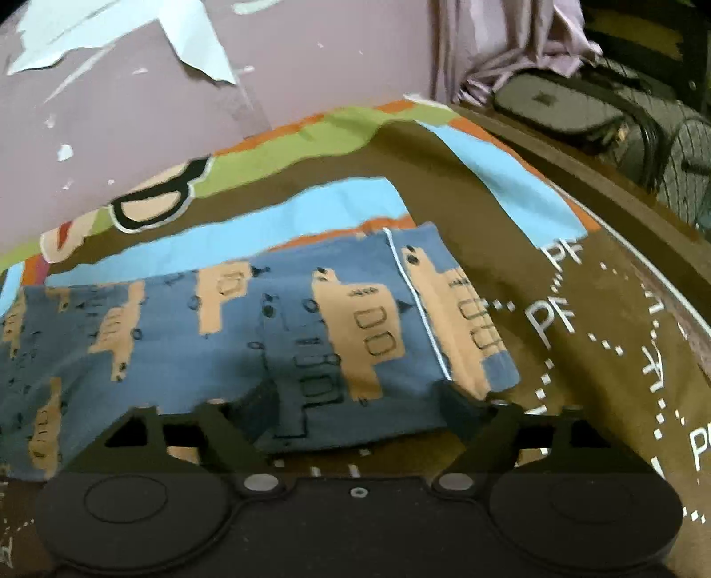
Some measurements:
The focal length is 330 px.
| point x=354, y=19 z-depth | 35.1 cm |
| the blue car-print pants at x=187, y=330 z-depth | 19.4 cm |
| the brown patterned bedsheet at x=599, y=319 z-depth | 15.8 cm |
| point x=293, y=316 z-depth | 19.2 cm |
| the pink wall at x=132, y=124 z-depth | 32.9 cm |
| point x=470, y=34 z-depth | 35.3 cm |
